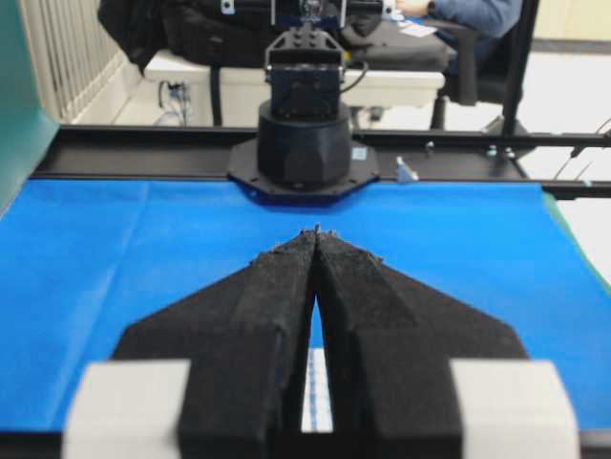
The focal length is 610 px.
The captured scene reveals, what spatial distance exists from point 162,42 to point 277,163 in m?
0.946

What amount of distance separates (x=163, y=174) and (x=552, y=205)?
517 millimetres

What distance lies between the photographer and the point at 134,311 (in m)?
0.595

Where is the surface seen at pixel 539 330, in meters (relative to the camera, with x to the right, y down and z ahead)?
(0.226, 0.095, 0.565)

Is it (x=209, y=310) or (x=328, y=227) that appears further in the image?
(x=328, y=227)

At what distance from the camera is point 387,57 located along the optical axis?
4.821ft

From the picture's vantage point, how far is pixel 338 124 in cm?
75.1

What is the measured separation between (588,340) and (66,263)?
1.748 feet

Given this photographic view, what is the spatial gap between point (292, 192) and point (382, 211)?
11.4 centimetres

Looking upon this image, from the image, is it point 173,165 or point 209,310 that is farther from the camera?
point 173,165

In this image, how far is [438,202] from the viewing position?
77.1cm

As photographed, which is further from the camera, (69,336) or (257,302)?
(69,336)

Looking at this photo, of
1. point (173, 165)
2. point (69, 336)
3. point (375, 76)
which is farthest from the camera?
point (375, 76)

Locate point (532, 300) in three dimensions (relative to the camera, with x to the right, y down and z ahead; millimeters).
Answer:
(233, 72, 603)

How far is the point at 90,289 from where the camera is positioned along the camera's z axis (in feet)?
2.042

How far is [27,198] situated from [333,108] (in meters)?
0.414

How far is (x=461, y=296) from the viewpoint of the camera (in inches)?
24.01

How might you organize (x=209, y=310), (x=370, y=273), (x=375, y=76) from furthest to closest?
1. (x=375, y=76)
2. (x=370, y=273)
3. (x=209, y=310)

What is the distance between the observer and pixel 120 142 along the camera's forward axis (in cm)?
94.4

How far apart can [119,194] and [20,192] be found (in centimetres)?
13.8

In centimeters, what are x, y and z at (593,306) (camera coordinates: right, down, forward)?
(29.0, 7.7, 59.4)

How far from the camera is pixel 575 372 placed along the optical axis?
1.701 ft

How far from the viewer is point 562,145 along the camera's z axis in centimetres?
92.1
